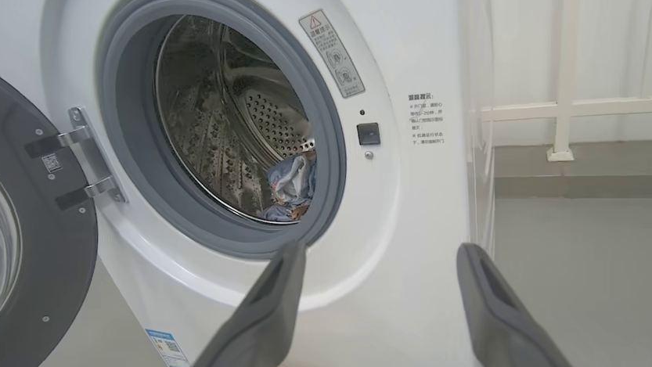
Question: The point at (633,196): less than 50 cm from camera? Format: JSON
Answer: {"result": false}

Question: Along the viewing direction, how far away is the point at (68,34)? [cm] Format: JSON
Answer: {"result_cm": 48.1}

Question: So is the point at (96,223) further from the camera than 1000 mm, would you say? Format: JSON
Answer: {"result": false}

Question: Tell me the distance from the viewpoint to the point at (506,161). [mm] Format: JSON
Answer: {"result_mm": 1107}

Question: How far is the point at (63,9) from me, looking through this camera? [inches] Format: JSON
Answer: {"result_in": 18.2}

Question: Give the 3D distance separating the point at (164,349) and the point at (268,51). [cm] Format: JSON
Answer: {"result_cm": 60.9}

